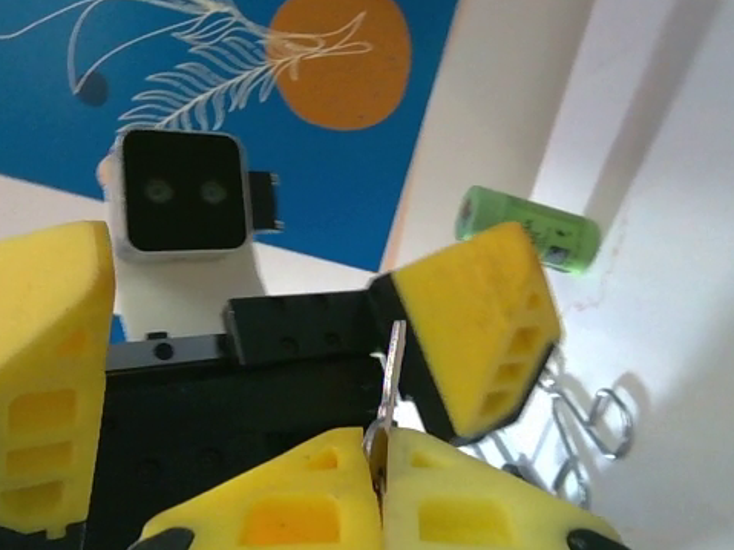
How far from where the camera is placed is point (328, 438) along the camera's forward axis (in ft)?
0.285

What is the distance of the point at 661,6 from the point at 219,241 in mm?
451

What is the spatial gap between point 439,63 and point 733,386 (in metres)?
0.462

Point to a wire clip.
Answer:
(584, 415)

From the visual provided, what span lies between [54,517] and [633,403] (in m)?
0.367

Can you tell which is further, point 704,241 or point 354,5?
point 354,5

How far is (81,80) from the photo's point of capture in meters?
0.631

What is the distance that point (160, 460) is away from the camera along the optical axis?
0.519 feet

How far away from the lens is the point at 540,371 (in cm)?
17.4

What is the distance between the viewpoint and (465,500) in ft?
0.239

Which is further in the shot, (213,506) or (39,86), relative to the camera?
(39,86)

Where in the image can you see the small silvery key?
(391, 366)

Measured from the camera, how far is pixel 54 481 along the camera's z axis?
0.113 m

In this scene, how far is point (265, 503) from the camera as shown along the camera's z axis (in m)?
0.073

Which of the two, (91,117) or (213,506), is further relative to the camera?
(91,117)

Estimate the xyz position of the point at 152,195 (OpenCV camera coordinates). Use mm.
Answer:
(-69, -26, 194)

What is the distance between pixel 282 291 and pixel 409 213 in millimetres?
173

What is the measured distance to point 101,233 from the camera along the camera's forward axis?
0.098 m

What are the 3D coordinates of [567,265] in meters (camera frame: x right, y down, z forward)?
(0.166, -0.008, 0.495)
